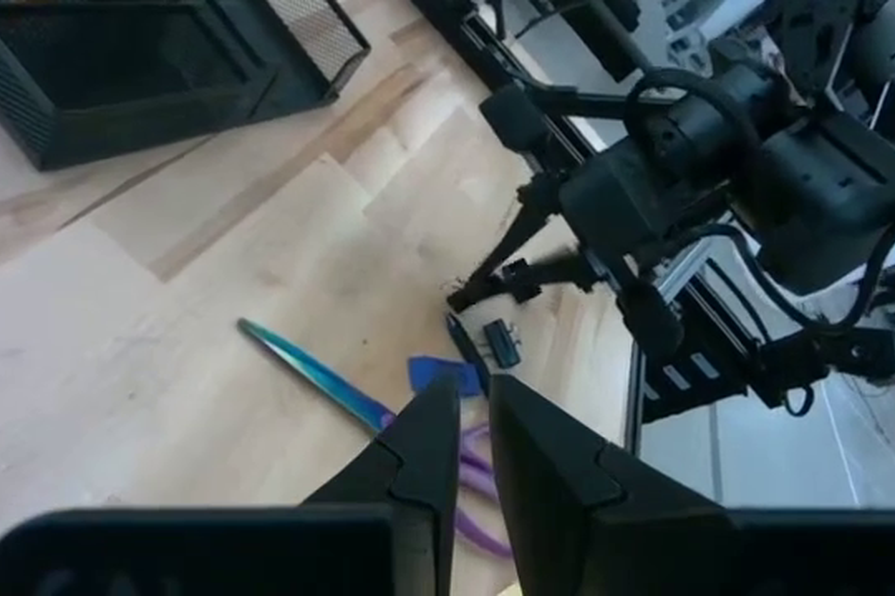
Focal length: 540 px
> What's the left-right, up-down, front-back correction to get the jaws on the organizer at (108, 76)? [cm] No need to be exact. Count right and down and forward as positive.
-17, -7, 19
